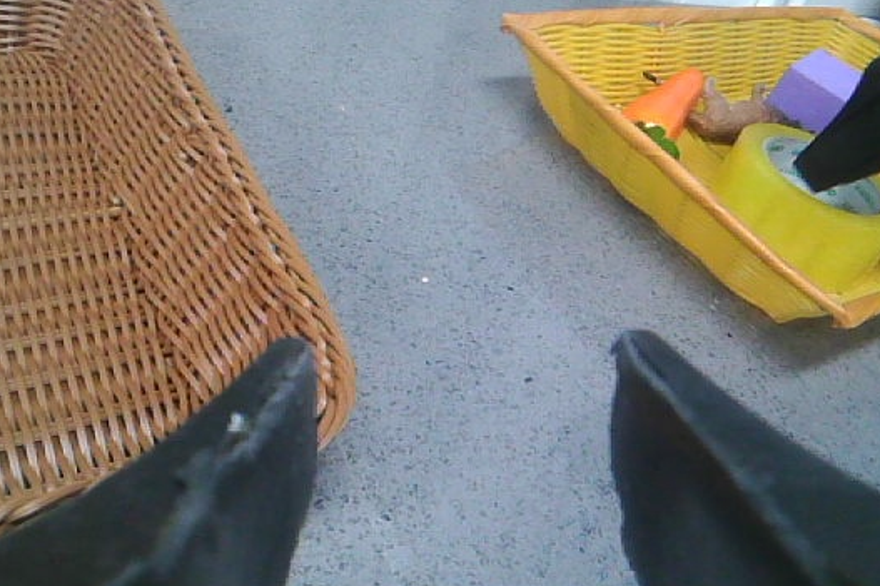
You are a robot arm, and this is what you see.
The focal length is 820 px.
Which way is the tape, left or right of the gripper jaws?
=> Right.
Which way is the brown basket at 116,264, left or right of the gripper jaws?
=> Left.
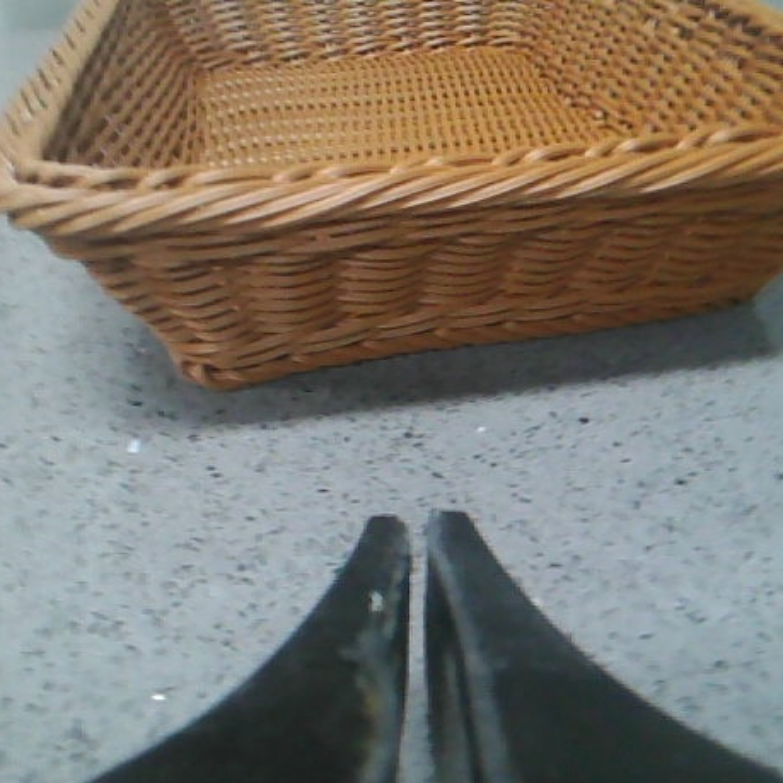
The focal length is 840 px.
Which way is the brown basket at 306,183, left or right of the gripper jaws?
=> Left.
